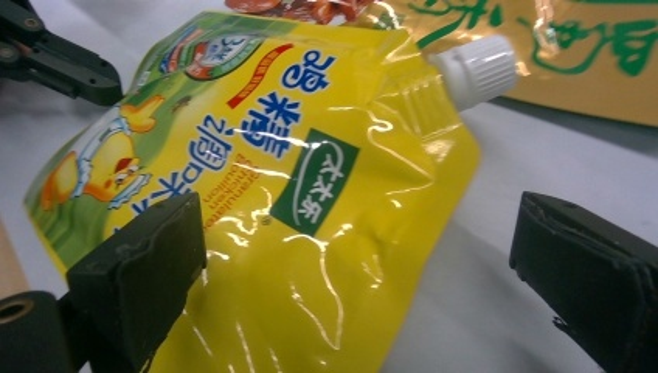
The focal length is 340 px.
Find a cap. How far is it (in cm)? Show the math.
Position in the image: (475, 66)
Edges: (467, 44), (486, 100)
Span in pixels = sqrt((486 - 467)**2 + (100 - 44)**2) = 59 px
Real span ~ 2.1 cm
Distance = focal length * real span / span in pixels = 340 * 2.1 / 59 = 12.1 cm
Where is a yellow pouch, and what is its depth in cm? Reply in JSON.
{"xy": [289, 117], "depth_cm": 12.0}
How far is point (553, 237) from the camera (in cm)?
7.5
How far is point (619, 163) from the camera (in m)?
0.117
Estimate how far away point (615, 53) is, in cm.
12.7
